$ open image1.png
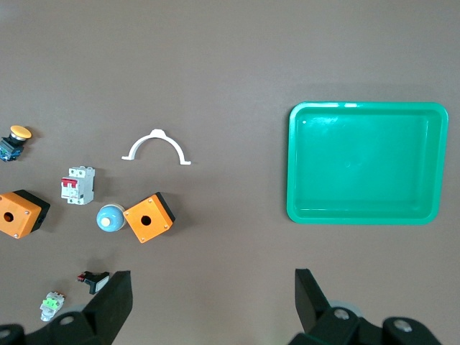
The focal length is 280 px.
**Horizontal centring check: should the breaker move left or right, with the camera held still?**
right

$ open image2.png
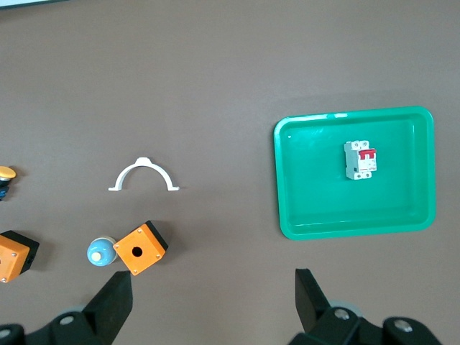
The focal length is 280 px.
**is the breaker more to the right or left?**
right

